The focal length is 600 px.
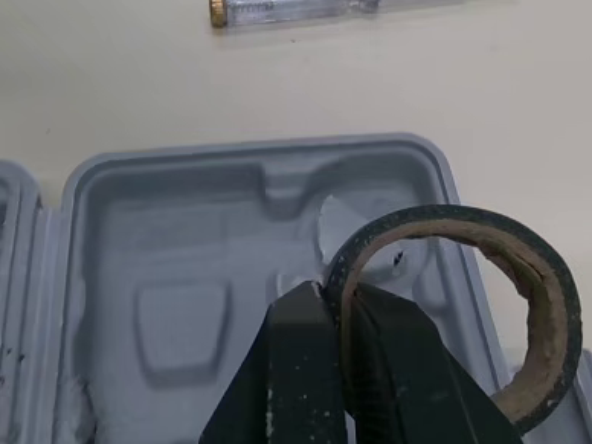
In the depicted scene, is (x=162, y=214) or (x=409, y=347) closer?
(x=409, y=347)

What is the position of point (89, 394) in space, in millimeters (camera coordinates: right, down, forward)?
(-57, 47, 159)

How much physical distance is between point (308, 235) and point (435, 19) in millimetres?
120

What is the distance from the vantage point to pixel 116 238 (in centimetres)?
18.7

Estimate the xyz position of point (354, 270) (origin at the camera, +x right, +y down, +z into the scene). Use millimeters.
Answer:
(9, 7, 89)

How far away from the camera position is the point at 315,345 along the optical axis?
0.233ft

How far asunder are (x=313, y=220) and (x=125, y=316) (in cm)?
6.5

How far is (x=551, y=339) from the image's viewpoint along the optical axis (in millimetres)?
88

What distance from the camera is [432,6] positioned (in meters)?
0.253

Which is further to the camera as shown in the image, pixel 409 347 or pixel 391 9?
pixel 391 9

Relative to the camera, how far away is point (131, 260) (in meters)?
0.183

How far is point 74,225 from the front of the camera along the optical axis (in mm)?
177

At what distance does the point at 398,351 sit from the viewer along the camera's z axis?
0.072m

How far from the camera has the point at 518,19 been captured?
0.820 ft

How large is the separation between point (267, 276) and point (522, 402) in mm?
102

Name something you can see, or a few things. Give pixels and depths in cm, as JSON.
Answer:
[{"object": "black tape roll", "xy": [557, 296], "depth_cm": 8.8}]

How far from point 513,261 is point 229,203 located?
11.6cm

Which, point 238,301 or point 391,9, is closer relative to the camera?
point 238,301
